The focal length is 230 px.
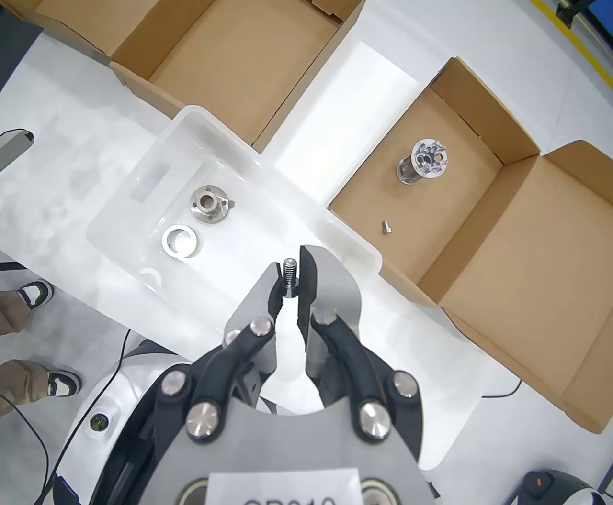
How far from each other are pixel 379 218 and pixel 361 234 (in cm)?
4.1

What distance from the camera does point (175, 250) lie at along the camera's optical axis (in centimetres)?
34.4

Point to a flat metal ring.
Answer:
[179, 241]

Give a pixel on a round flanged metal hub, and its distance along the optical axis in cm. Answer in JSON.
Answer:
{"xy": [208, 205], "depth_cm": 34.4}

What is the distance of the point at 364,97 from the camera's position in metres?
0.372

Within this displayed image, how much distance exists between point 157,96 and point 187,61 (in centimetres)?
10.5

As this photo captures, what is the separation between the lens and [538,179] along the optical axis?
1.121ft

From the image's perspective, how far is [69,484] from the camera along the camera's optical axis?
1.587 ft

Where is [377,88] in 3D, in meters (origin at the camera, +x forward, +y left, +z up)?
(0.374, -0.130, 0.274)

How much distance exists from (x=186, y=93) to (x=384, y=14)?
1096 millimetres

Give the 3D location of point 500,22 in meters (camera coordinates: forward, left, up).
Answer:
(0.950, -0.965, 1.105)

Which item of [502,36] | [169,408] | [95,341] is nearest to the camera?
[169,408]

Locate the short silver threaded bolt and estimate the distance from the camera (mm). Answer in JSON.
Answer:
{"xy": [289, 271], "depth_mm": 120}

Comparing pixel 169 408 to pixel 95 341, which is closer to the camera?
pixel 169 408

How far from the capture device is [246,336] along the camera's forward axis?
0.081m

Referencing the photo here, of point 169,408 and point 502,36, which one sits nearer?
point 169,408

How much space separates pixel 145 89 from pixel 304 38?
254mm

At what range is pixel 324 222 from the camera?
0.307 metres

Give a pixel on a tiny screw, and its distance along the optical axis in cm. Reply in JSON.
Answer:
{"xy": [387, 226], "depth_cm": 37.7}

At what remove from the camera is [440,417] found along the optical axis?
0.412 m

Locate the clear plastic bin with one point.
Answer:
(255, 158)

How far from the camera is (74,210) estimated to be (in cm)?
32.2
